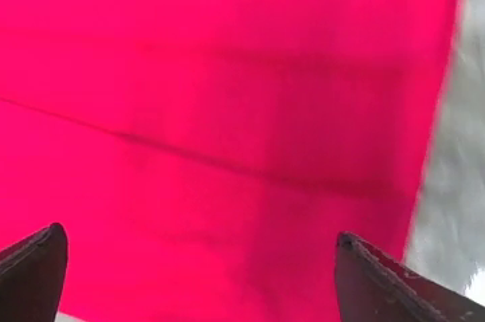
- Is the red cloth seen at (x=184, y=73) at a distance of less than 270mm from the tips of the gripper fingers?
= yes
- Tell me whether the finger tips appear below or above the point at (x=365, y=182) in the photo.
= below
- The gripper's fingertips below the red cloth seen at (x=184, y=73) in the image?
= yes
